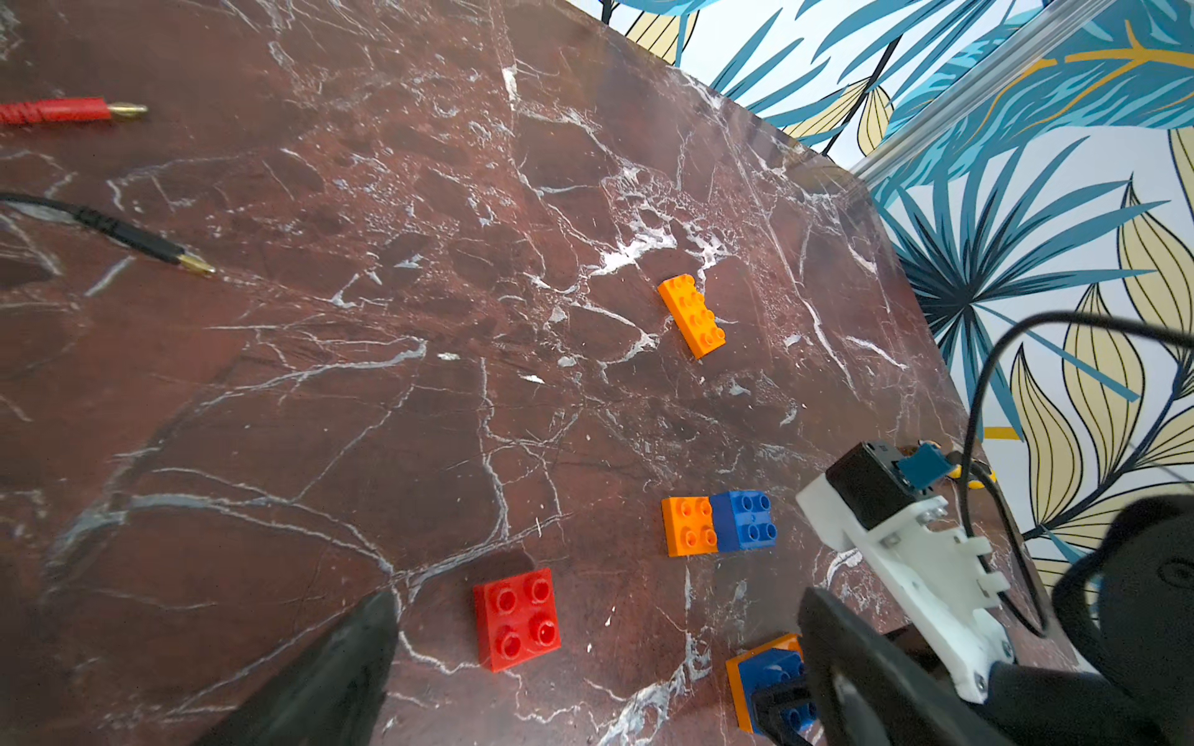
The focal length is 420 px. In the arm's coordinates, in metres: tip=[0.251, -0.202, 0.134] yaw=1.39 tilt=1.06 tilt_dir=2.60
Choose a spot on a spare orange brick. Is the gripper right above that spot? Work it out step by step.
Spare orange brick: pixel (691, 314)
Where the gripper would land: (450, 607)
Gap right in the image ≈ 0.155 m
Gap up in the image ≈ 0.195 m
Image right, in the arm's axes = (cos(yaw), sin(yaw)) = (cos(1.39), sin(1.39)) = (0.180, 0.984)
Image up, in the arm's axes = (-sin(yaw), cos(yaw)) = (-0.984, 0.180)
Move = gap right × image right + gap up × image up = 0.155 × (0.180, 0.984) + 0.195 × (-0.984, 0.180) = (-0.164, 0.188) m
Goal = tip + move = (0.251, -0.202) + (-0.164, 0.188) = (0.087, -0.014) m
Distance to move = √((-0.164)² + 0.188²) = 0.249 m
Lined up (within 0.02 m)? 0.249 ≥ 0.02, so no
